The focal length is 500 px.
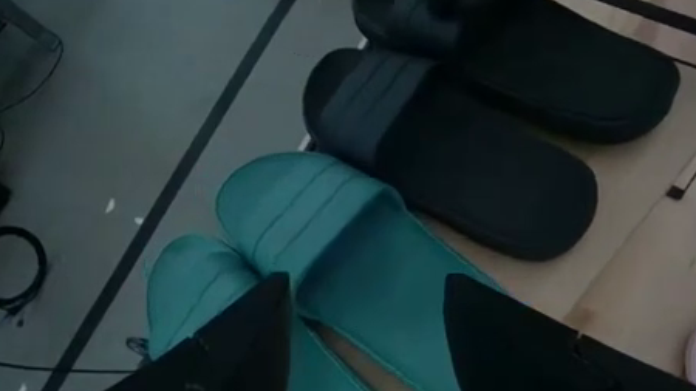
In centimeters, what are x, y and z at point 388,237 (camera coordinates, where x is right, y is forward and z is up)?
(2.7, 34.0, -2.8)

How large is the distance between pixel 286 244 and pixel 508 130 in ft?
0.556

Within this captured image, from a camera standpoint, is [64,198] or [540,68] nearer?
[540,68]

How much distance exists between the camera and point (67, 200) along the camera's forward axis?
193.1 cm

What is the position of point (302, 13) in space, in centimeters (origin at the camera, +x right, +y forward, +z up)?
(-17.5, 190.4, 68.7)

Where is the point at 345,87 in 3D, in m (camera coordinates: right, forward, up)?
(-0.003, 0.393, 0.084)

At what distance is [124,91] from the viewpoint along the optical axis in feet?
6.789

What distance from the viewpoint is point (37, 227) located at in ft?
6.311

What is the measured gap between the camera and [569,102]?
1.097 feet

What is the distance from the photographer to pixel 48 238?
1.878 meters

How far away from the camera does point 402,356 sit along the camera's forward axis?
0.308 meters

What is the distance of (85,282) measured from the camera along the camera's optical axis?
5.687 ft

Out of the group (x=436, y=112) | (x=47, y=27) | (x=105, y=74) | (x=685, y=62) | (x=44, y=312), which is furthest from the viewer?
(x=47, y=27)

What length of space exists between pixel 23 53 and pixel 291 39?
1.494 meters

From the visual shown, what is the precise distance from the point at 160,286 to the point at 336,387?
0.144 m

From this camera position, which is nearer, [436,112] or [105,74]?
[436,112]

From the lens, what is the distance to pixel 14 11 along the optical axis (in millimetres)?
2181

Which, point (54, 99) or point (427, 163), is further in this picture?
point (54, 99)

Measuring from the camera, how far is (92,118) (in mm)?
2075

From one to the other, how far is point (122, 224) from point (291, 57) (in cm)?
86.6

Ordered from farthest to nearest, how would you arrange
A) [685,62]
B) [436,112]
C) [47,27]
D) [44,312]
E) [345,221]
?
[47,27]
[44,312]
[685,62]
[436,112]
[345,221]

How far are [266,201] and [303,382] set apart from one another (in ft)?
0.409

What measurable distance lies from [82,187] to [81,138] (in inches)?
9.78
